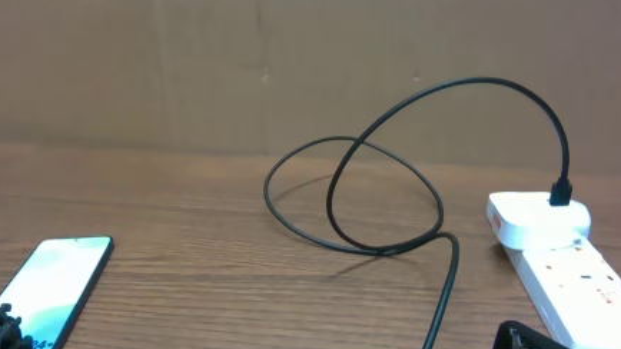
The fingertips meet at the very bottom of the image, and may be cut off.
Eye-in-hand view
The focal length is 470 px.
> Horizontal alignment with the phone at <47, 291> requires moving which way, left or right?
Left.
> Tell me the along-axis distance from the gripper's tips to the phone at <47, 291>.
24.2 cm.
